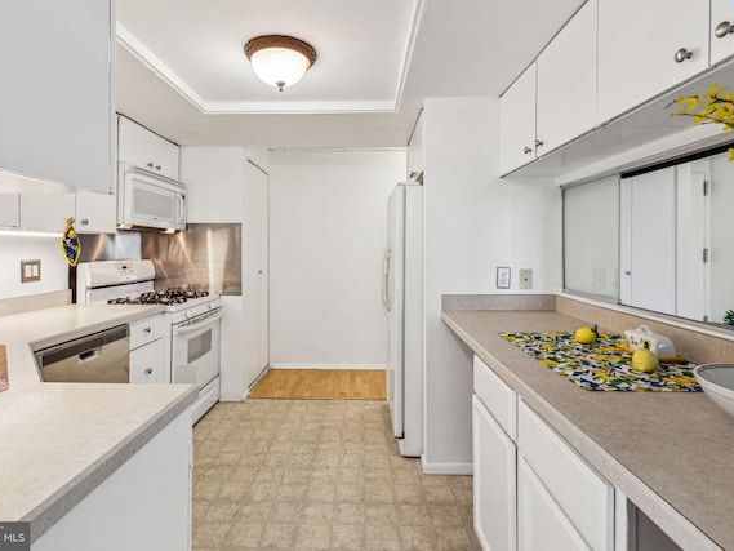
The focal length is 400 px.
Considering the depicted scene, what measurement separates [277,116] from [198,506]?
7.93 ft

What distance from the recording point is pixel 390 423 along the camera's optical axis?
10.1ft

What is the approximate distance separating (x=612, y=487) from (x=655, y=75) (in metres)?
1.07

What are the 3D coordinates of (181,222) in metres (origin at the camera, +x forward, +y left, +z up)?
(3.34, 1.57, 0.45)

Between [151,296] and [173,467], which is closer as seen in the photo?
[173,467]

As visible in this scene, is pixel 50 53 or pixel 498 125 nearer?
pixel 50 53

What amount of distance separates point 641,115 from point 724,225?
0.44 metres

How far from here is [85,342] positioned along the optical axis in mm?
1938

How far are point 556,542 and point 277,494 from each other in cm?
155

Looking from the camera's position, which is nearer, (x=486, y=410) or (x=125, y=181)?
(x=486, y=410)

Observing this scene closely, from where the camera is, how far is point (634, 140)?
160 cm

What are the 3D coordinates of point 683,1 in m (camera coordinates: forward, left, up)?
(1.04, -0.79, 0.69)

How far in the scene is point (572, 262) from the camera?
235cm

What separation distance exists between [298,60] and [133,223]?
161cm

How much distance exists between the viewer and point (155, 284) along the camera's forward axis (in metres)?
3.48

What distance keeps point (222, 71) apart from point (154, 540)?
232cm

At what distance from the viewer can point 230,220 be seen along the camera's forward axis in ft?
11.3

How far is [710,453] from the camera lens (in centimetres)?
79

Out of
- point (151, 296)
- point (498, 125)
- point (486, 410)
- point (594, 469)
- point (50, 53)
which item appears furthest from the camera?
point (151, 296)

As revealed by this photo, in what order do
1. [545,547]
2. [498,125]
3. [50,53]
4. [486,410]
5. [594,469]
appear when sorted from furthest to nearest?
[498,125] > [486,410] > [545,547] > [594,469] > [50,53]

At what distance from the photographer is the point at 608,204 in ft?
6.60

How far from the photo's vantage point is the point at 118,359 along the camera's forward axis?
2206 mm

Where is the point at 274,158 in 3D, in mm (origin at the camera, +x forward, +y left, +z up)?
(4435, 1038, 1304)
